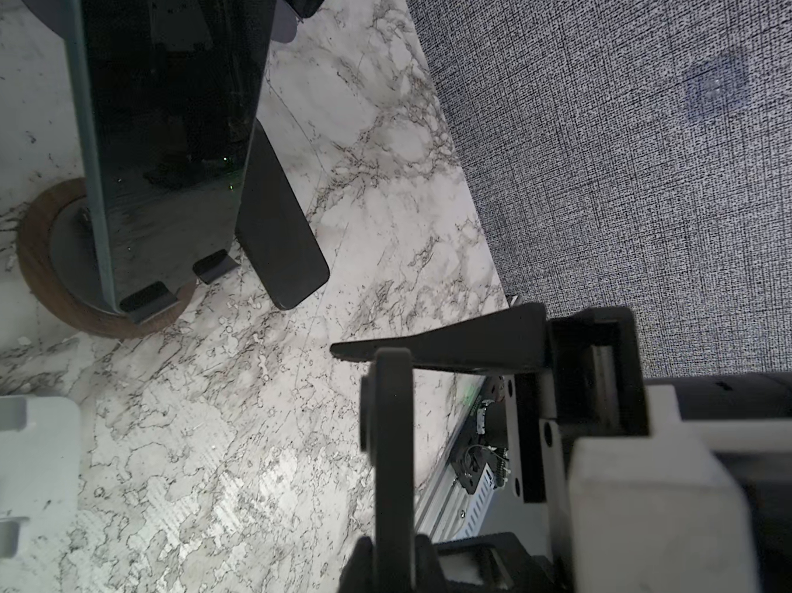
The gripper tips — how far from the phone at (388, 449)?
The fingertips are 1.2 in from the phone at (388, 449).
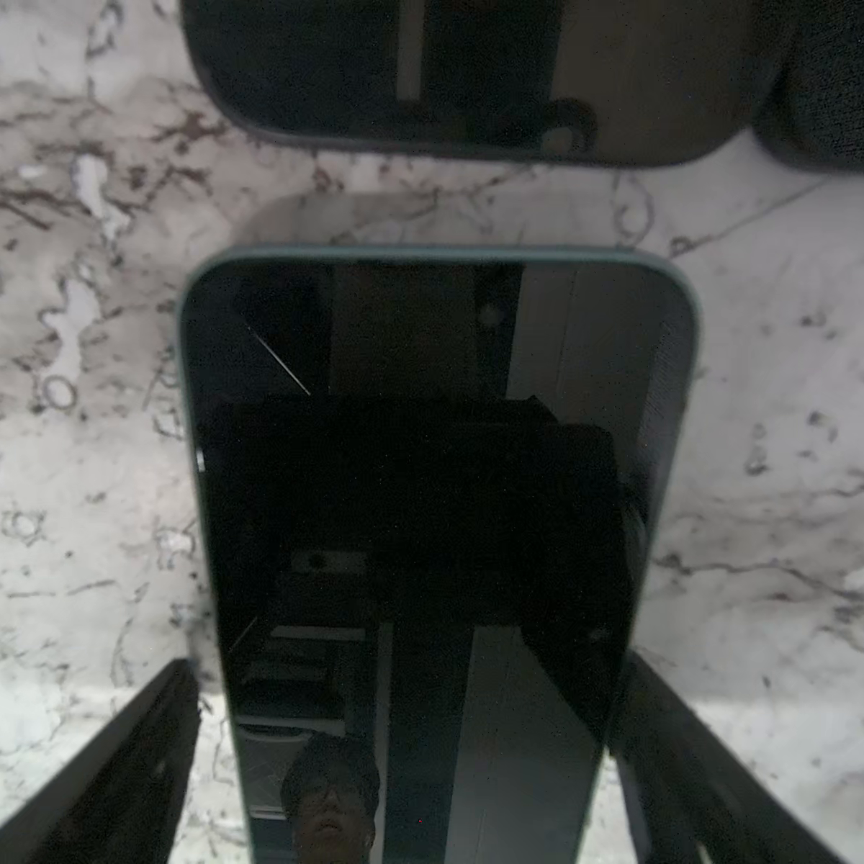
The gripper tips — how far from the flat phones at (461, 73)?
The fingertips are 3.8 in from the flat phones at (461, 73).
